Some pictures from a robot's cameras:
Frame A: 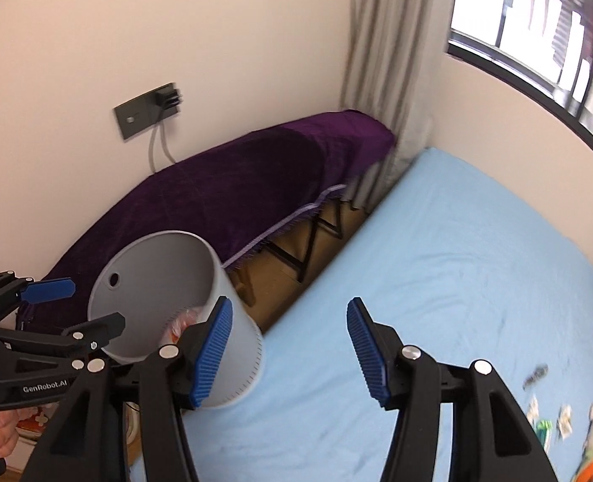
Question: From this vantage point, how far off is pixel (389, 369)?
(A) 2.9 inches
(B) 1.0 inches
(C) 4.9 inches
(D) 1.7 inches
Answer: A

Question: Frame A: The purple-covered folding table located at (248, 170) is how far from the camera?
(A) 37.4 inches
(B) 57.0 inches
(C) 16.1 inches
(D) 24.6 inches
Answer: D

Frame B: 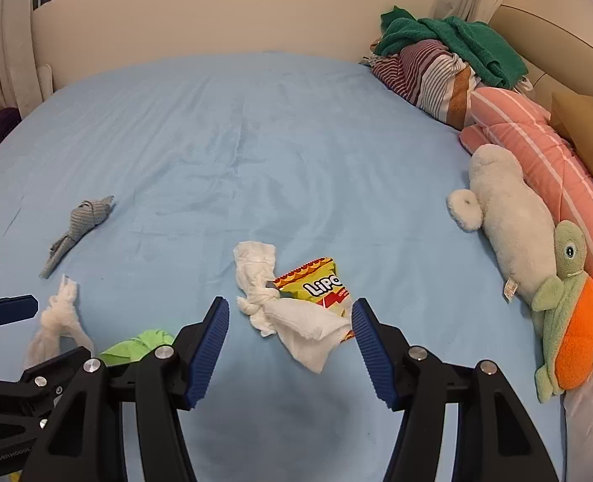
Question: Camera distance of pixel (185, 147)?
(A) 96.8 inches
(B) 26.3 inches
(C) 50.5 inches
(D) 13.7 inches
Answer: D

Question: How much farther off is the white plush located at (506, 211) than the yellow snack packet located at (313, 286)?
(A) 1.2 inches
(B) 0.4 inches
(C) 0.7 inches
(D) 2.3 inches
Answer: D

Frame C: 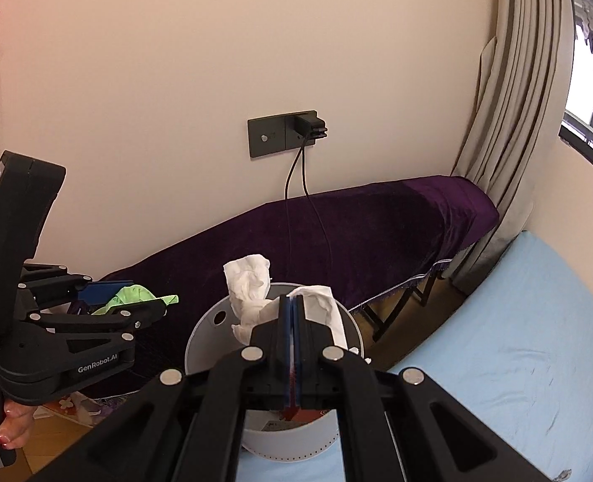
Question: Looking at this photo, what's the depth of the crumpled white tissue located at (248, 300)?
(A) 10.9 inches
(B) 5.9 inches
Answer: B

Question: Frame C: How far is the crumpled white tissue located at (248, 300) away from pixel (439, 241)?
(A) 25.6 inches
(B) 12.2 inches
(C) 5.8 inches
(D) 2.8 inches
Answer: A

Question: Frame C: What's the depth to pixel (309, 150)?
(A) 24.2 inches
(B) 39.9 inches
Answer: A

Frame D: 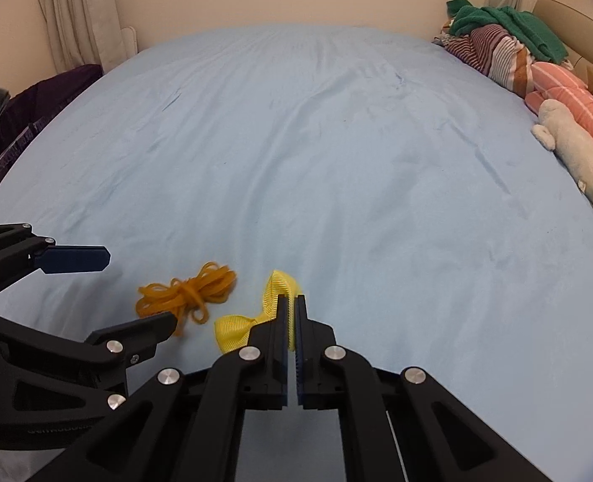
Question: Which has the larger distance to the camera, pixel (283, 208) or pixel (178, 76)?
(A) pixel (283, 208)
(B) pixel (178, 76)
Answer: B

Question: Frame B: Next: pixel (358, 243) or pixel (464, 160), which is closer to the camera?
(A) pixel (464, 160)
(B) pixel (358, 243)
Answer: B

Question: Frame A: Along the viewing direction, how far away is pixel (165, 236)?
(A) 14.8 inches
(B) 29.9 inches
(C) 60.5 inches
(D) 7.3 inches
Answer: A

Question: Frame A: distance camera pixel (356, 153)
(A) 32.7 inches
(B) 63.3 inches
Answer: A

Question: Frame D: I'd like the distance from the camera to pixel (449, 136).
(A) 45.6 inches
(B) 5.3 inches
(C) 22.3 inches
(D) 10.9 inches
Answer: D

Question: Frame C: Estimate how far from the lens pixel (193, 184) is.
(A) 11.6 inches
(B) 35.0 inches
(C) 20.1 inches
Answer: C

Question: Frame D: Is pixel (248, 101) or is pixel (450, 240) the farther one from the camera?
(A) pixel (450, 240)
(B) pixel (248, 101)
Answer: B

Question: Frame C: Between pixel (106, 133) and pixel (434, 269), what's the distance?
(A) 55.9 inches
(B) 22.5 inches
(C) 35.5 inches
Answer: C

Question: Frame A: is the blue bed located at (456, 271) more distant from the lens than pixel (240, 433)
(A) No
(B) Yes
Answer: B

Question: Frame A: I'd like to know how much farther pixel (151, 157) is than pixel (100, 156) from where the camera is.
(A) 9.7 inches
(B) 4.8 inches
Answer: B

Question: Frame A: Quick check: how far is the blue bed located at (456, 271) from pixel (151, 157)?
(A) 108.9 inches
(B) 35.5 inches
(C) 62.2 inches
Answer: B

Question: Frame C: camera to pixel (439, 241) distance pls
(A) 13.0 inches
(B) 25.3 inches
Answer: B

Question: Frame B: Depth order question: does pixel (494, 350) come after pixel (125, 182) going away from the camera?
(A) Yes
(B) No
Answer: B

